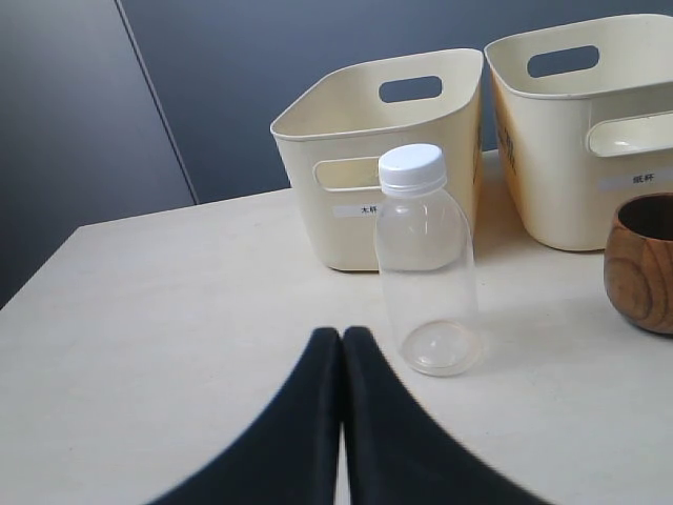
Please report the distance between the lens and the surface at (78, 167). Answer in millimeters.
~1042 millimeters
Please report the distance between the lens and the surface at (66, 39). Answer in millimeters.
~938 millimeters
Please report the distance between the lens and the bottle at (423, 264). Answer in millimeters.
~327 millimeters
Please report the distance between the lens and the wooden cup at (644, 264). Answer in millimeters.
~332 millimeters
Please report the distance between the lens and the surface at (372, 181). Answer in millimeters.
~593 millimeters
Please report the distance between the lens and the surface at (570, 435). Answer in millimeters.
~314 millimeters
